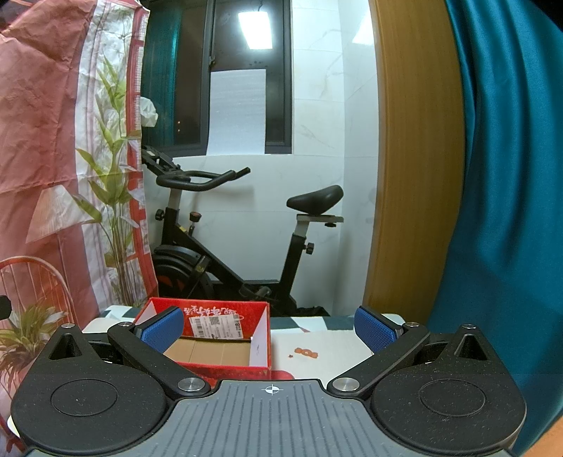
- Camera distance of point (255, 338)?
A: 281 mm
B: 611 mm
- B
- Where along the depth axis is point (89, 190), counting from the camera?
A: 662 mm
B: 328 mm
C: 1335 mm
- A
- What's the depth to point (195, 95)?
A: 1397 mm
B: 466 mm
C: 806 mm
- A
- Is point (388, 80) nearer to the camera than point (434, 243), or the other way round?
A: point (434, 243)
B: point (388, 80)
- B
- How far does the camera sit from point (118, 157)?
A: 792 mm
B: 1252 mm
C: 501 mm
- A
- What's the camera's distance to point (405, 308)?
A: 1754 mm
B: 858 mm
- B
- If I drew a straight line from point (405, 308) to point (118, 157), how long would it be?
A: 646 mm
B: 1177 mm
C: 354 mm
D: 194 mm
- B
